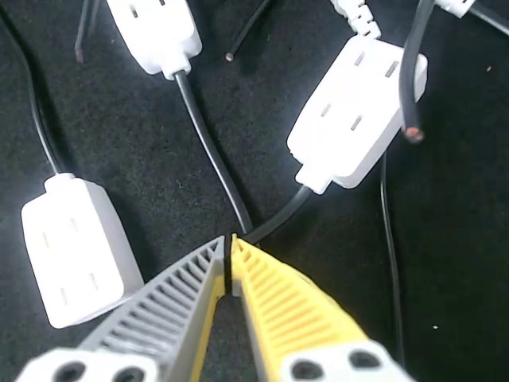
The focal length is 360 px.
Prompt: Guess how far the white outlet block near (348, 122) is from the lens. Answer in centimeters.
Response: 12.4 cm.

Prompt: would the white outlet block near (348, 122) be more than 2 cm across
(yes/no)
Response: Yes.

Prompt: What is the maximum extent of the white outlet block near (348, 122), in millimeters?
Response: 55 mm.

